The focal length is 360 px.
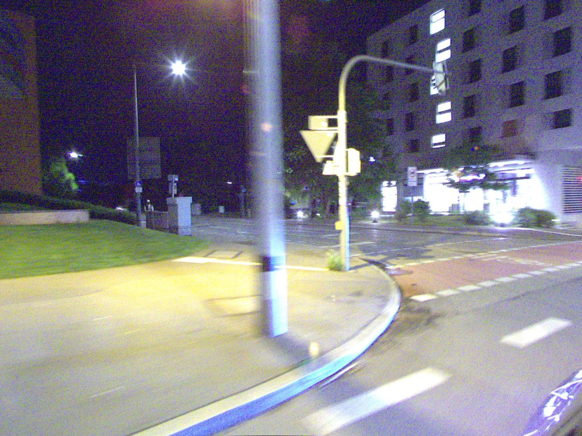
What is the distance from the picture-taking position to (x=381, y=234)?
1839 cm

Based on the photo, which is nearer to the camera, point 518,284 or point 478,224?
point 518,284

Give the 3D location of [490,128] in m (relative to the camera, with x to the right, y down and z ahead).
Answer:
(16.88, -7.33, 31.45)

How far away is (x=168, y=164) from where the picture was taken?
61087 millimetres

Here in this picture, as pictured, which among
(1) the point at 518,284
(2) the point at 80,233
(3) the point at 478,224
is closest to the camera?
(1) the point at 518,284

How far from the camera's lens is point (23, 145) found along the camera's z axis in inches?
1302

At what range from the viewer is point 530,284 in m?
7.46

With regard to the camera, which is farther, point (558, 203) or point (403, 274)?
point (558, 203)

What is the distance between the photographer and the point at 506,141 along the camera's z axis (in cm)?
3038

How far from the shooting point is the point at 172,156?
6154 cm

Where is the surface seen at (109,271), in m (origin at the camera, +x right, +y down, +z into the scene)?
(-3.75, 1.06, 7.29)

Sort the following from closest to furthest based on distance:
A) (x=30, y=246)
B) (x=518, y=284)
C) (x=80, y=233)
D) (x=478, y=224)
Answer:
(x=518, y=284) < (x=30, y=246) < (x=80, y=233) < (x=478, y=224)

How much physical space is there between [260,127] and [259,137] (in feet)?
0.35

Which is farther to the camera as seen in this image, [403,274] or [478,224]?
[478,224]

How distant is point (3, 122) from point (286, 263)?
36161 millimetres

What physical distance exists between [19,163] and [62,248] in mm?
32060

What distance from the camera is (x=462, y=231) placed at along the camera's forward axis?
65.1 ft

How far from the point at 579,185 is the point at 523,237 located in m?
16.8

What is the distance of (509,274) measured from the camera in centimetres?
840

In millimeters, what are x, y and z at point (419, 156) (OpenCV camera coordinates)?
(12996, -6096, 37454)

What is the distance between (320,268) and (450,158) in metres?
21.2

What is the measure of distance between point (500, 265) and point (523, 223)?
47.4 ft

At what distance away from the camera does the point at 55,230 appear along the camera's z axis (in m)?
9.92
